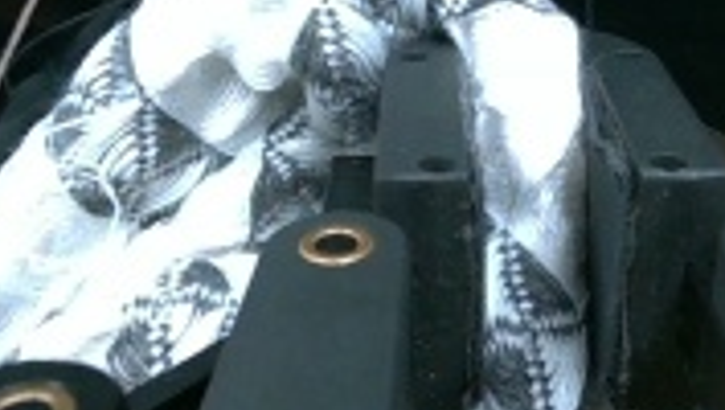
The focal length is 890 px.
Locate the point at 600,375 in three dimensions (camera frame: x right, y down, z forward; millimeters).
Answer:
(23, 17, 87)

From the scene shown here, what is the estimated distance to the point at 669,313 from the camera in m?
0.082

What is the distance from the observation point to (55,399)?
6.2 cm

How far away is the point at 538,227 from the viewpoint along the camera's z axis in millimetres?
94

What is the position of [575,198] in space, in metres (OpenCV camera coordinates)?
(0.023, -0.001, 0.095)

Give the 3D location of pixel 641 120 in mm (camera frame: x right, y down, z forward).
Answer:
(28, -8, 87)

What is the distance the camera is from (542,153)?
0.313 ft

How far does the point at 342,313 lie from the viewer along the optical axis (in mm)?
65

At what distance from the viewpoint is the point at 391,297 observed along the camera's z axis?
0.066 m

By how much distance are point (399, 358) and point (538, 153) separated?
4.1cm

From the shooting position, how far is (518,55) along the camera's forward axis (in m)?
0.100

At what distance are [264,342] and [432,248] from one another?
21 mm

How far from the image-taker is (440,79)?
0.093m

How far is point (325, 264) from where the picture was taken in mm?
71
